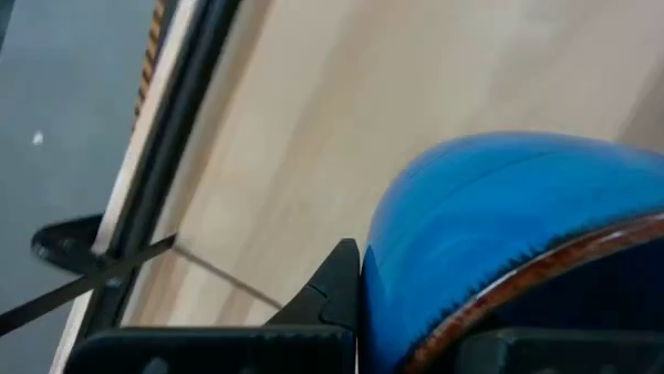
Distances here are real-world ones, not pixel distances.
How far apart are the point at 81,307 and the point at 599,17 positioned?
38.8 cm

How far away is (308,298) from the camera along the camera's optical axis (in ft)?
0.225

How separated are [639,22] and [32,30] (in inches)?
66.87

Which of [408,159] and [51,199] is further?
[51,199]

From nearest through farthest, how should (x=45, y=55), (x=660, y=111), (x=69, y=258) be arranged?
(x=660, y=111)
(x=69, y=258)
(x=45, y=55)

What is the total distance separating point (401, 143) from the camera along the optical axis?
0.197 m

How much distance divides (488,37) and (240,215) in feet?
0.555

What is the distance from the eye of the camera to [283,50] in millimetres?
205

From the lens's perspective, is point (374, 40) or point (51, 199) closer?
point (374, 40)

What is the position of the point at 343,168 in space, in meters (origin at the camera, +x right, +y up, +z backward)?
(0.007, 0.010, -0.204)

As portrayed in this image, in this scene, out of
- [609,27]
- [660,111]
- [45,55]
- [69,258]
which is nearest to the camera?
[609,27]

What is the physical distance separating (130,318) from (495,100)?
1.014 feet

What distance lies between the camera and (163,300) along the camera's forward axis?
0.925 feet

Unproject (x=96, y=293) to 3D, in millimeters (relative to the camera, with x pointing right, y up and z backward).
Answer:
(-178, -81, -270)

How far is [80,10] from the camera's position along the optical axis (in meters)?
1.225

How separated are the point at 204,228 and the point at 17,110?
1542 millimetres

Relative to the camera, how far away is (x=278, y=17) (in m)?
0.204

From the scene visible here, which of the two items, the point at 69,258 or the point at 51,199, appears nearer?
the point at 69,258

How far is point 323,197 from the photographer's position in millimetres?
208

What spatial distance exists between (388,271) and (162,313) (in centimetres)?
26.4

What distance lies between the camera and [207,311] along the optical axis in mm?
276

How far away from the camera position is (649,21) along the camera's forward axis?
17.1cm

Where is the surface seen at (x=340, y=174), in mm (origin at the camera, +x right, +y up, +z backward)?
(5, 7, -205)
